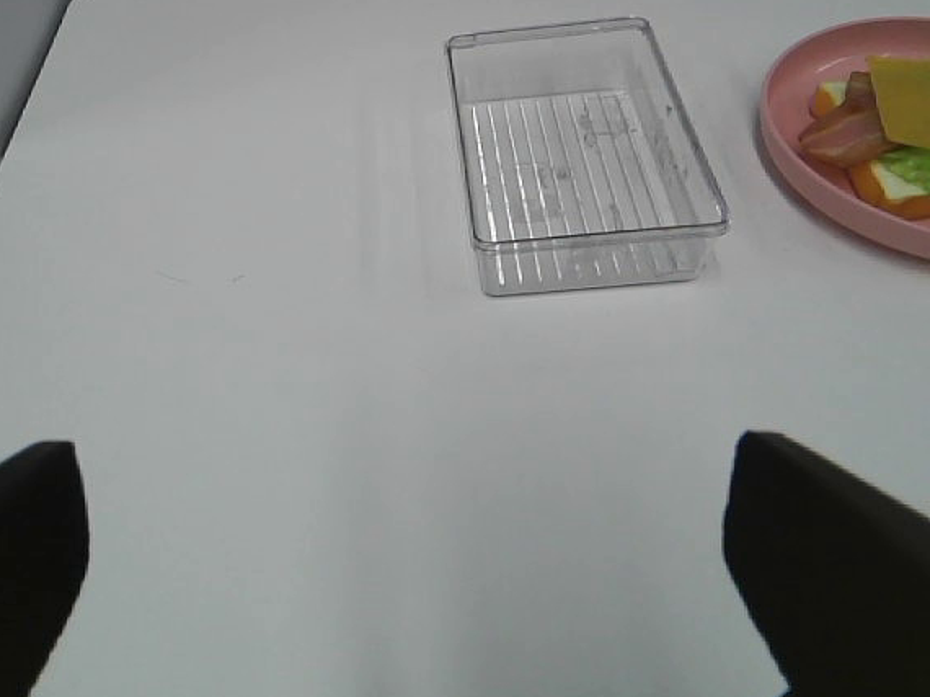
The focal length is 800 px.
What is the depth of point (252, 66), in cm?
61.2
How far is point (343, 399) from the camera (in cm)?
41.7
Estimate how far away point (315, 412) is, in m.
0.41
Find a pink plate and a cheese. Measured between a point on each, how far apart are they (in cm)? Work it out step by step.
Pink plate: pixel (837, 51), depth: about 54.6 cm
Cheese: pixel (899, 79), depth: about 44.9 cm
Difference across the image: about 4.6 cm
Depth difference = 54.6 - 44.9 = 9.7 cm
Distance = sqrt(difference across the image^2 + depth difference^2) = sqrt(4.6^2 + 9.7^2) = 10.7 cm
